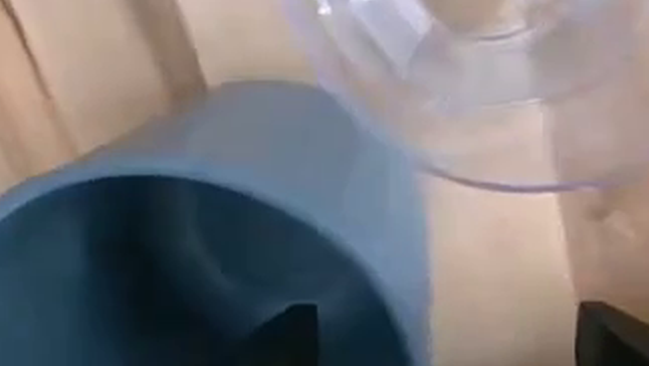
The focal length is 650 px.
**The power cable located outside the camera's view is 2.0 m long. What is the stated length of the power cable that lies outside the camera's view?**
The stated length of the power cable is 2.0 m.

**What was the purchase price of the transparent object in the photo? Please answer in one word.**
Unknown

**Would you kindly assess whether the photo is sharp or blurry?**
The photo is somewhat blurry, with soft detail throughout.

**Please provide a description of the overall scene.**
A rounded, hollow grey-blue vessel, resembling a cup or mug, occupies the lower left of the view, with its open end showing a dark interior. A clear, circular object is partly visible at the upper right, and both are set against a light wooden surface. Dark tips, apparently belonging to the gripper, appear along the lower edge.

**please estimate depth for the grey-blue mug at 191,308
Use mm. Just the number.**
187

